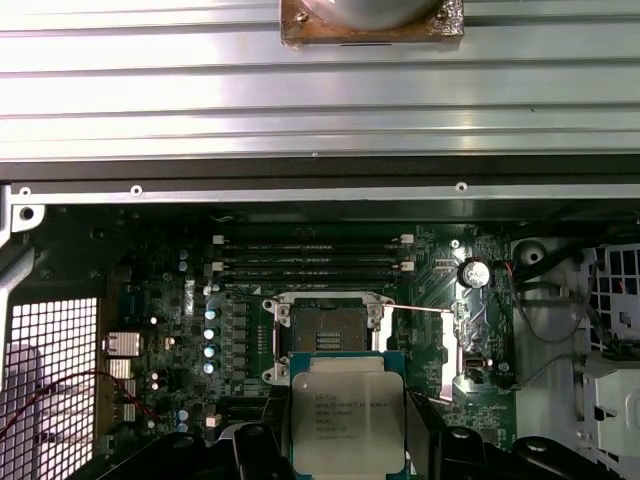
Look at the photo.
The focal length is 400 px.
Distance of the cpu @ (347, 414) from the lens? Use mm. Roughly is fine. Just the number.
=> 147
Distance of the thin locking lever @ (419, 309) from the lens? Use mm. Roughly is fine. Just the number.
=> 305
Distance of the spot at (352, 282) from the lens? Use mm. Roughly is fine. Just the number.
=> 309
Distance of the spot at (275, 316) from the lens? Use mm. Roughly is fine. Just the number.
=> 306
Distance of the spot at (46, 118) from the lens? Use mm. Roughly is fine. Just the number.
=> 344
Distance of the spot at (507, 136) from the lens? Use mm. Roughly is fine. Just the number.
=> 331
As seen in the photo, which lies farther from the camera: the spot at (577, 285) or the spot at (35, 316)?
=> spot at (577, 285)
